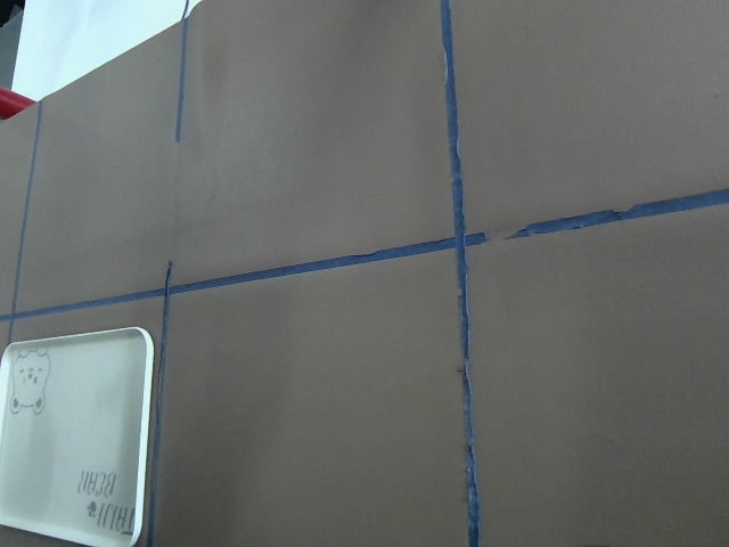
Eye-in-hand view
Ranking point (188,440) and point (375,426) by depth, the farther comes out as point (188,440).
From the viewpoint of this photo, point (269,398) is 22 inches away.
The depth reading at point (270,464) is 21 inches.
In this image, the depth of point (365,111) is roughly 22 inches.
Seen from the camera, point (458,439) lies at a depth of 17 inches.
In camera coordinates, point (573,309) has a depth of 16 inches.
